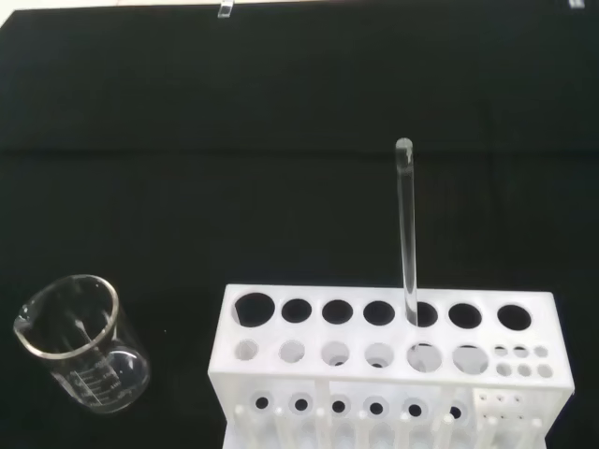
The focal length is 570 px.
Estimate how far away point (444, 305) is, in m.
0.389
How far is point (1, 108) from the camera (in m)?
0.734
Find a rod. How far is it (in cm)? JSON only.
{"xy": [406, 229], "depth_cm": 31.1}
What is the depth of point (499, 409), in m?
0.413
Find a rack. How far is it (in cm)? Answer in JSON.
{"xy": [393, 366], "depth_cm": 36.2}
